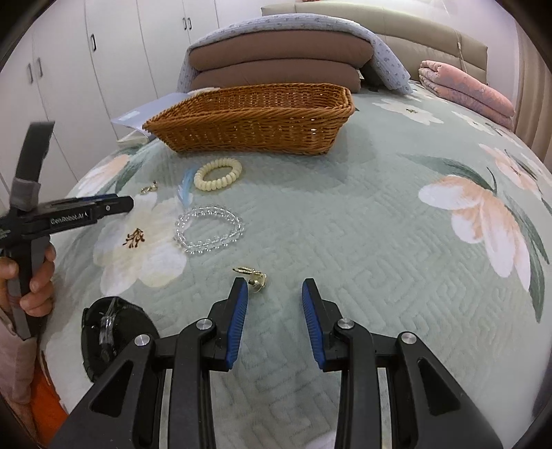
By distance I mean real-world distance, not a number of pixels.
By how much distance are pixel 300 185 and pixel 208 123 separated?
12.8 cm

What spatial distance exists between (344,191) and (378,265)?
0.084 metres

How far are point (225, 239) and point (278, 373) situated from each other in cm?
10.7

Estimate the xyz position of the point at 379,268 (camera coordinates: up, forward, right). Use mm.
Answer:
(-26, 132, 72)

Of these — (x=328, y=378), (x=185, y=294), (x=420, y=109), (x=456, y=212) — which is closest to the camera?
(x=328, y=378)

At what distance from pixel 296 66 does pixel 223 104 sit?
353mm

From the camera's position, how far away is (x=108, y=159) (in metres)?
0.382

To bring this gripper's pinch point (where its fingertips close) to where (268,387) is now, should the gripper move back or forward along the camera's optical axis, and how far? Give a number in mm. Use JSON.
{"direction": "back", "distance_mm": 38}

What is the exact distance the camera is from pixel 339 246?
5.86 inches

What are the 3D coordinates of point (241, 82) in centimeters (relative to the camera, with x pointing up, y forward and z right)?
(49.7, 58.4, -11.3)

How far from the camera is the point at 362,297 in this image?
12.1 centimetres

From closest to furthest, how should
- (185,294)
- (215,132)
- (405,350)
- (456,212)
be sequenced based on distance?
(405,350) → (185,294) → (456,212) → (215,132)

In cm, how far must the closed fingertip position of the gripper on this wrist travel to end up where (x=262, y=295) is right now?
1.0

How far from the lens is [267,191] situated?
0.200 meters

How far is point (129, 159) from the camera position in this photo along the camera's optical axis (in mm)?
326

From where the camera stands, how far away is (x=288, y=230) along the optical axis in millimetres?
164

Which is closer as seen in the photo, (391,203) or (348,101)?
(391,203)

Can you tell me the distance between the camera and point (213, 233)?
0.561 feet

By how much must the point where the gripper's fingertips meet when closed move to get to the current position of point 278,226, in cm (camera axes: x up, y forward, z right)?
(3.9, 3.9, 0.2)

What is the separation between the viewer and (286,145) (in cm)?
23.6

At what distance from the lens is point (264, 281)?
13.4cm

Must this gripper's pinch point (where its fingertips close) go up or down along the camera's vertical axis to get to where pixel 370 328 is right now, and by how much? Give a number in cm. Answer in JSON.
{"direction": "down", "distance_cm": 2.1}

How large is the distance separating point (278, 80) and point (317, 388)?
2.408ft

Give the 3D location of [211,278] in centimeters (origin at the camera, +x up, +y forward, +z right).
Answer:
(-3.4, 14.2, -4.5)

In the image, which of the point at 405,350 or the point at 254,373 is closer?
the point at 405,350

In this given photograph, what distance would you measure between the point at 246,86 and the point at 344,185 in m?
0.284

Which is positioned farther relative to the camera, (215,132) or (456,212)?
(215,132)
